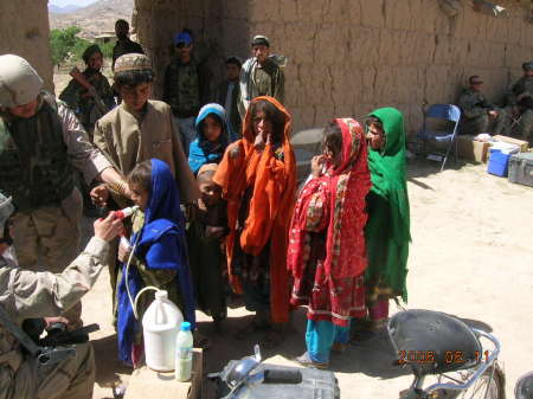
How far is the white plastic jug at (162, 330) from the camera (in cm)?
233.4
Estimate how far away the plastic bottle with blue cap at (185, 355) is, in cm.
224.4
